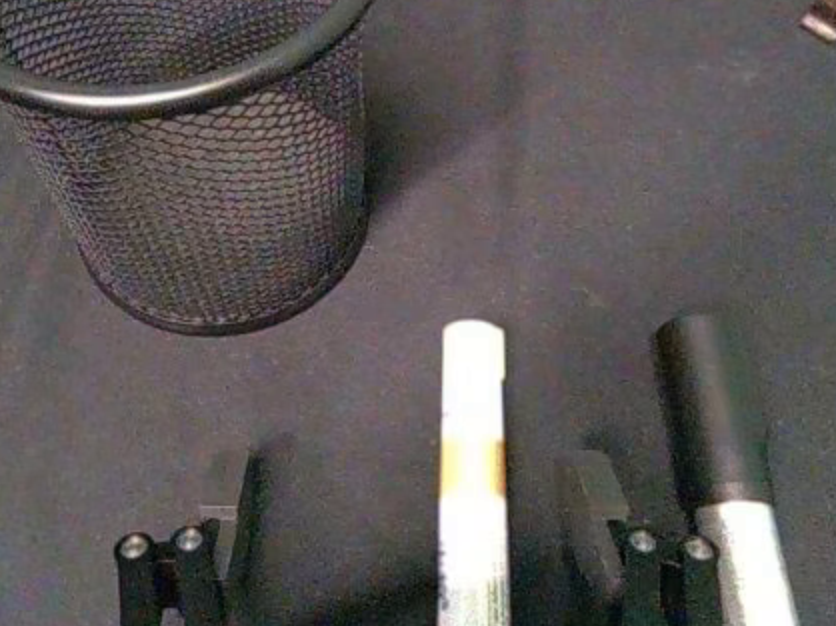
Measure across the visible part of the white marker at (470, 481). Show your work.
True size ≈ 1.5 cm
Opposite edges: (439, 481), (505, 481)
Size in the image = 505 − 439 = 66 px
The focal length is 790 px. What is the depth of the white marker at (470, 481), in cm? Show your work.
Distance = focal length × true size / size in the image = 790 × 1.5 / 66 = 18.0 cm
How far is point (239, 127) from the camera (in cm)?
14.2
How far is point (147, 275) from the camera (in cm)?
18.5
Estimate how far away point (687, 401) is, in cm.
18.7
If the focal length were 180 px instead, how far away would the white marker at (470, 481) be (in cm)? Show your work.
Distance = focal length × true size / size in the image = 180 × 1.5 / 66 = 4.1 cm
